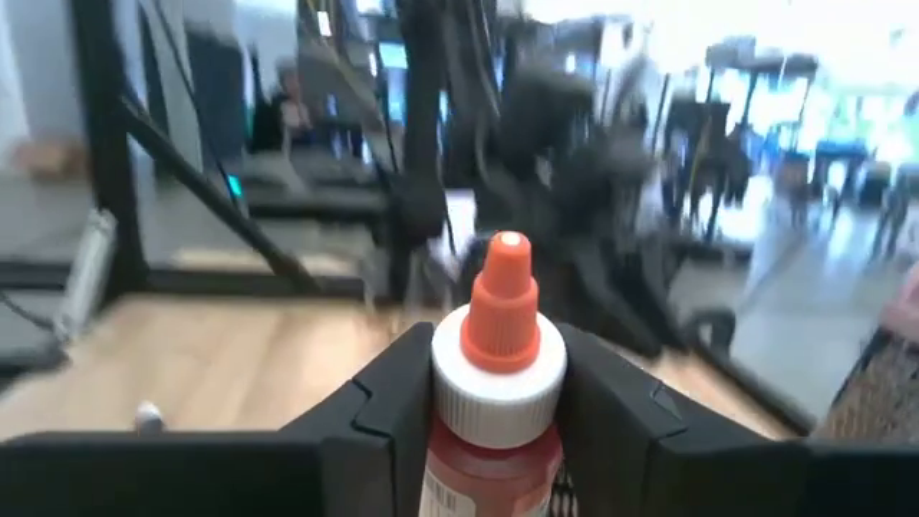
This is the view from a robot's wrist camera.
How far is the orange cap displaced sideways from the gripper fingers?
Left: 0.003 metres
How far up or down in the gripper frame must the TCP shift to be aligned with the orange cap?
Up: 0.016 metres
